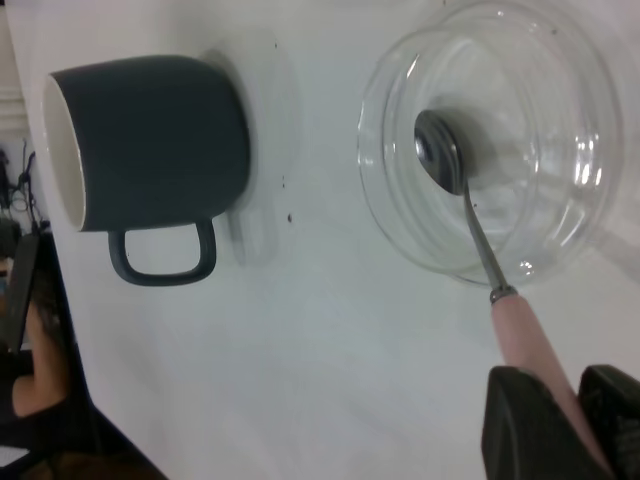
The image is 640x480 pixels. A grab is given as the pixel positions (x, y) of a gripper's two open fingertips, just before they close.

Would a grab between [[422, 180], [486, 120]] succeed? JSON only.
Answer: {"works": true}

